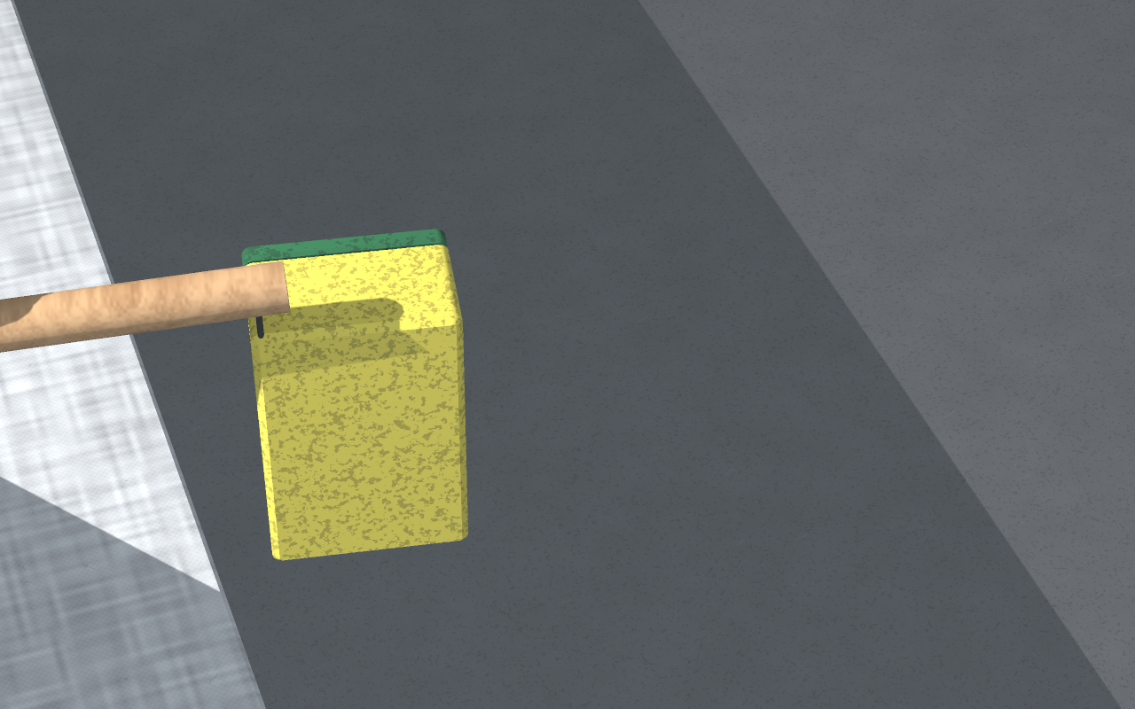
Estimate the camera's range to point (557, 17). Use a full sentence.
In this image, the depth of point (557, 17) is roughly 2.72 m.
please estimate depth for point (562, 170)
Use a full sentence.
The depth of point (562, 170) is 2.52 m.
what is distance of the sponge near (362, 396) to the camera
Use a full sentence.
In camera coordinates, the sponge near (362, 396) has a depth of 0.68 m.
In this picture, how far from the camera is point (64, 625)? Use a full sentence.
The estimated depth of point (64, 625) from the camera is 1.08 m.
